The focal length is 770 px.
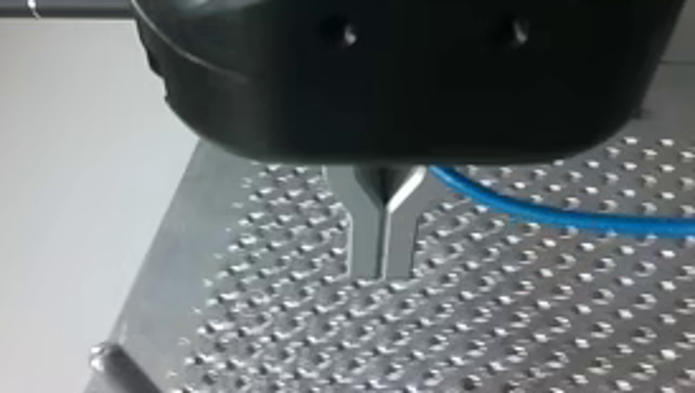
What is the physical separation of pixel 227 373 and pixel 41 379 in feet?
3.062

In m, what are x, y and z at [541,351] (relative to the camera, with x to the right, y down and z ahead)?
(0.099, 0.079, 0.395)

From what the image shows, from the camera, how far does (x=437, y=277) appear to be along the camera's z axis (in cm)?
43.4

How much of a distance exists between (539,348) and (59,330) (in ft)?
3.506

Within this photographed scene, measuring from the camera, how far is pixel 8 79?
1784 mm

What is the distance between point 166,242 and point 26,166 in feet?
4.016

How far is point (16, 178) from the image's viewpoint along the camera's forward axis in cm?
155.5

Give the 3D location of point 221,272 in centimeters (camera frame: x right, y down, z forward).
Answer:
(-7.6, 4.6, 46.5)

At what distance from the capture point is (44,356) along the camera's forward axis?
49.37 inches

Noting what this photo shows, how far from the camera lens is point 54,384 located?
1.218 meters

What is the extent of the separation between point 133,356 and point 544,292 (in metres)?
0.234

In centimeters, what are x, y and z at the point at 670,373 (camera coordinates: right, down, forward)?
(15.6, 8.6, 37.6)

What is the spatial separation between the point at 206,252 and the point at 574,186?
22.5 centimetres

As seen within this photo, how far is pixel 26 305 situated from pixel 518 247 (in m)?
1.120

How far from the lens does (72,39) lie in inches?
73.33

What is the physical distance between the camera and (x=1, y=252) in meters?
1.427

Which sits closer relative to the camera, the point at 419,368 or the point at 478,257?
the point at 419,368

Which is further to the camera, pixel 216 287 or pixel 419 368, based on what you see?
pixel 216 287

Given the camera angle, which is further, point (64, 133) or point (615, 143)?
point (64, 133)

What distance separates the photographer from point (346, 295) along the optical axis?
0.441m

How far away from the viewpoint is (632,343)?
1.279 ft

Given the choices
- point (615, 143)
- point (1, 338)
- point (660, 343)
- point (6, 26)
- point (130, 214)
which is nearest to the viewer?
point (660, 343)

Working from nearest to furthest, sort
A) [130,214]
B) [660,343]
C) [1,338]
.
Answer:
[660,343]
[1,338]
[130,214]
